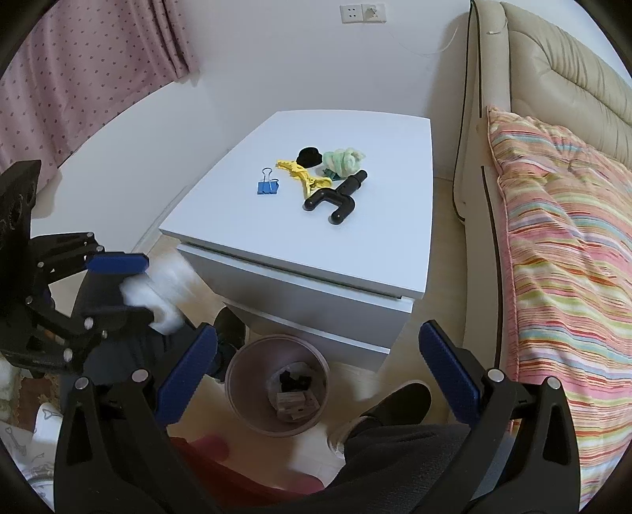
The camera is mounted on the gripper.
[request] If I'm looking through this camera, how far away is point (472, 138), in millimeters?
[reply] 616mm
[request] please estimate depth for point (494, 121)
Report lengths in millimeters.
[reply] 427mm
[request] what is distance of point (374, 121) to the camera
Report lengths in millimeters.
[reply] 398mm
